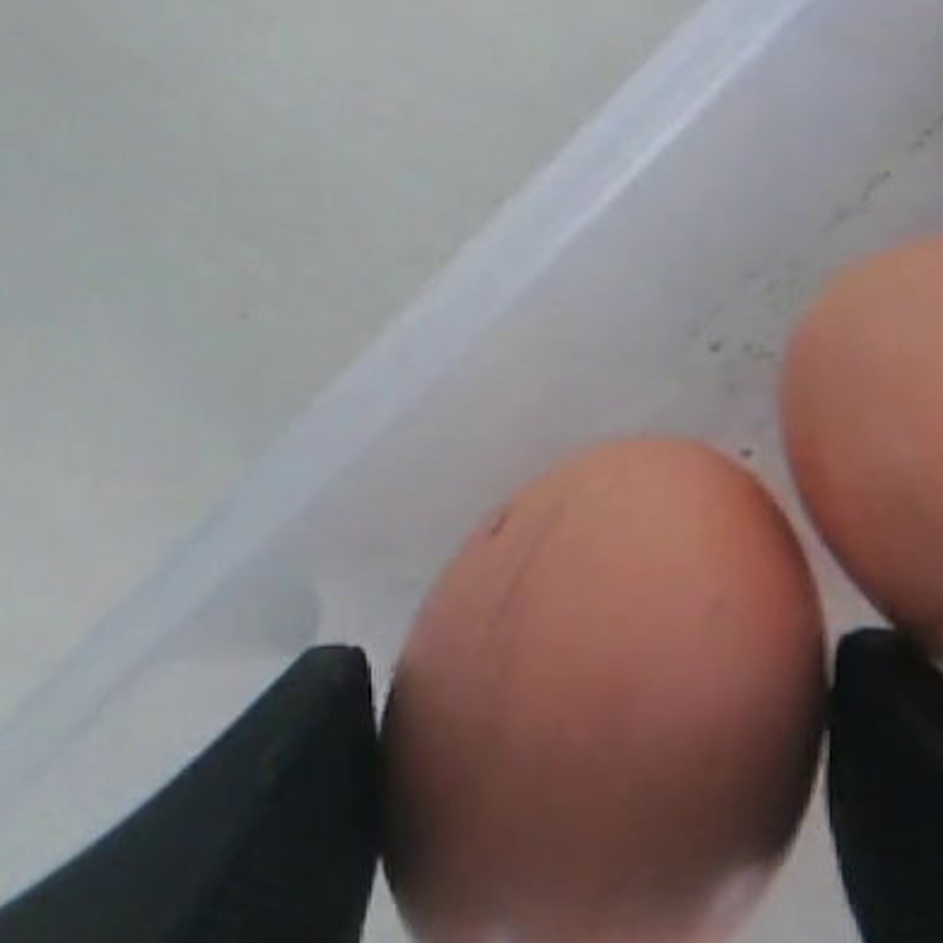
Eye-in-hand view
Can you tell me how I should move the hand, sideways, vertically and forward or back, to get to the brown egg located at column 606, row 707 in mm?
right: 0 millimetres / up: 14 millimetres / back: 16 millimetres
